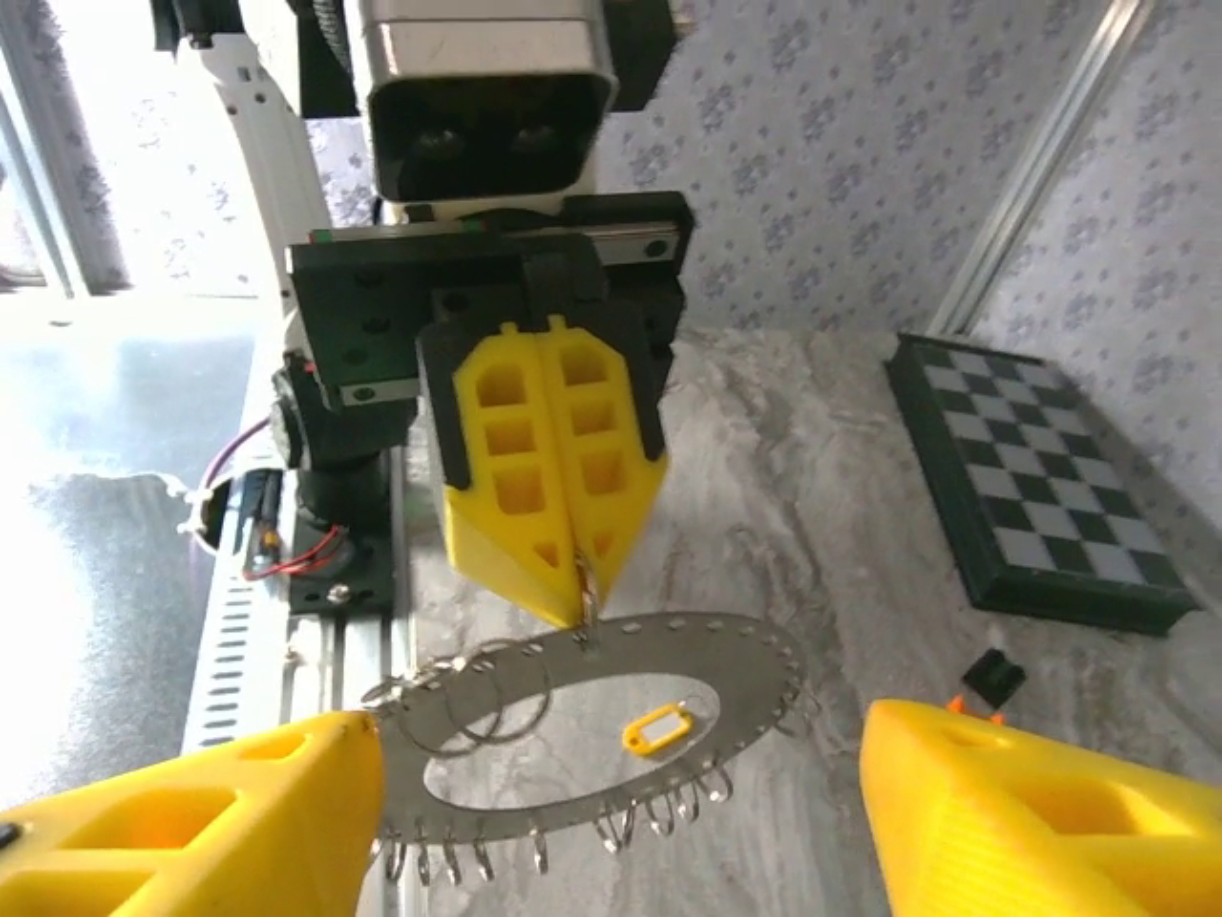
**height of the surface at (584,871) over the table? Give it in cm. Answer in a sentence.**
It's 0.0 cm up.

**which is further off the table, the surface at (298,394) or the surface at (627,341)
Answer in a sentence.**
The surface at (627,341) is higher.

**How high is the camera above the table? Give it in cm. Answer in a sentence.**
It's 44.8 cm up.

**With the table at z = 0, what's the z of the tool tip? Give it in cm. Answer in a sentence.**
The drop is 36.0 cm.

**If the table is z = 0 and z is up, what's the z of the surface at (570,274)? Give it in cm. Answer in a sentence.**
Its height is 36.0 cm.

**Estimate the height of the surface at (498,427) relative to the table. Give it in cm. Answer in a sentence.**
It's 34.1 cm up.

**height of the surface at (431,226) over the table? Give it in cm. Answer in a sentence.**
Its height is 35.9 cm.

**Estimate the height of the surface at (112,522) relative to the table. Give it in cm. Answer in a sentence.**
Its height is 0.0 cm.

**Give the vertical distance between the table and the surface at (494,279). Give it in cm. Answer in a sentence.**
It's 35.4 cm up.

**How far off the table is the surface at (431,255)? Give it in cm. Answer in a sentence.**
It's 36.0 cm up.

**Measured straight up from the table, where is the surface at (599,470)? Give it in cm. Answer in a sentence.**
Its height is 33.4 cm.

